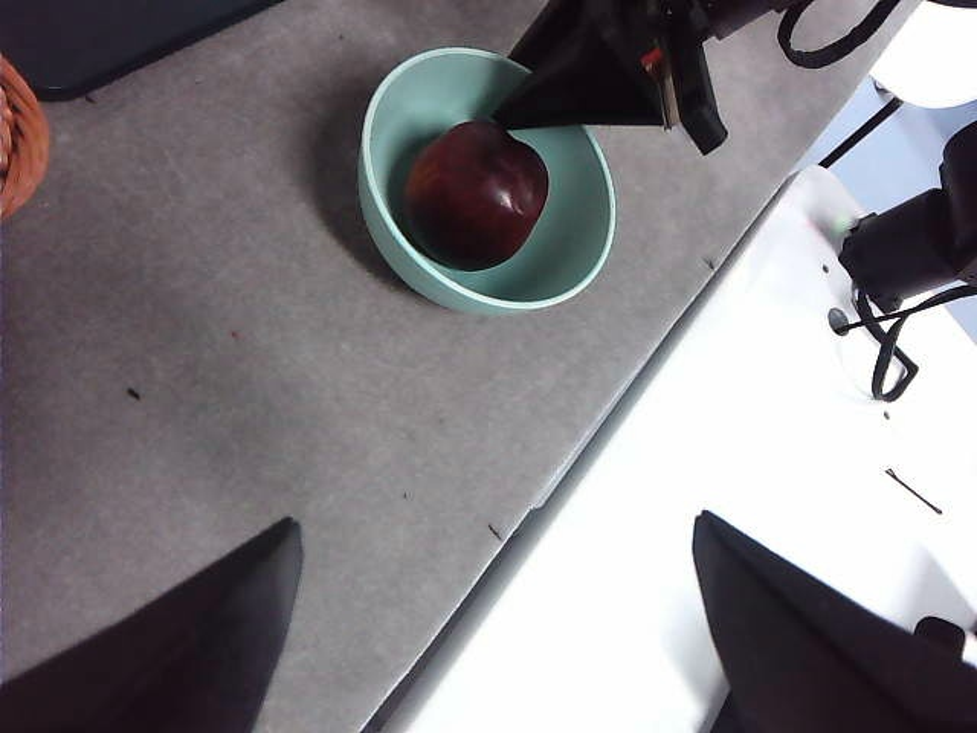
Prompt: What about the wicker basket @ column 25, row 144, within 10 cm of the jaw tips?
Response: No.

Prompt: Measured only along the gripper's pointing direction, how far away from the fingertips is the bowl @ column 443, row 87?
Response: 23.5 cm.

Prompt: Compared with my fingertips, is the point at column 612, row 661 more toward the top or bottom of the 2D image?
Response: Bottom.

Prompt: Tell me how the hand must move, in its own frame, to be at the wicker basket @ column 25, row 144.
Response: Left by 14.3 cm; up by 6.1 cm; forward by 11.2 cm.

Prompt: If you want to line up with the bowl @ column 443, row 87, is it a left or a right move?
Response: Left.

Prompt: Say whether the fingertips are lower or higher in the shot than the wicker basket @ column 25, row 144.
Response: Lower.

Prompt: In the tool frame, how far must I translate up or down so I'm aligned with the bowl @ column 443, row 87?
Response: Up by 7.9 cm.

